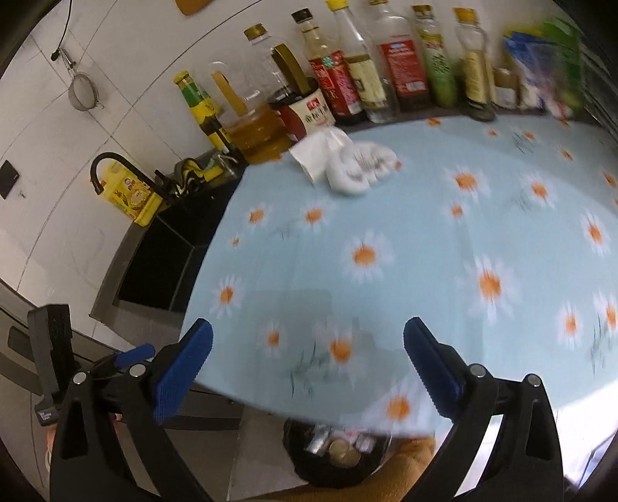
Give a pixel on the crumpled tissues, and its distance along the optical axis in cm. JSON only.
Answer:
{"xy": [348, 164], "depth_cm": 26.9}

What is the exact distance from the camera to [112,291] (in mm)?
529

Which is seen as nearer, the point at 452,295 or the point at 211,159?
the point at 452,295

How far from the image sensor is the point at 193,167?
0.551 m

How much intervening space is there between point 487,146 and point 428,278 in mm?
231

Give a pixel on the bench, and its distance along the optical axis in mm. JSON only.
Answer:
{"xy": [425, 239], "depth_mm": 221}

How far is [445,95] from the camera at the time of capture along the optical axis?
297mm

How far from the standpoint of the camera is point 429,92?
31.3cm

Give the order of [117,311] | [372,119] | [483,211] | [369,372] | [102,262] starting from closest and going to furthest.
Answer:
[369,372], [483,211], [372,119], [117,311], [102,262]

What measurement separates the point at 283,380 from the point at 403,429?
0.400 ft

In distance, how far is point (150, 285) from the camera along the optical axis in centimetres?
61.5

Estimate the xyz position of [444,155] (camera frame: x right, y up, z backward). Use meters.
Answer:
(0.190, 0.139, -0.265)

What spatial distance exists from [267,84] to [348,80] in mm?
148

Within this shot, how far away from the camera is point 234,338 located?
262 mm

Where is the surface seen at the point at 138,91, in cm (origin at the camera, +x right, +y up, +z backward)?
(-45.3, 44.5, -40.0)

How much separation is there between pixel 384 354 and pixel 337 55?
43.0 cm

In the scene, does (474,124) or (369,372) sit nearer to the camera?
(369,372)

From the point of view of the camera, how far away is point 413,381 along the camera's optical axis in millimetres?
159

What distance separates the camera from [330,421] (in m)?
0.169
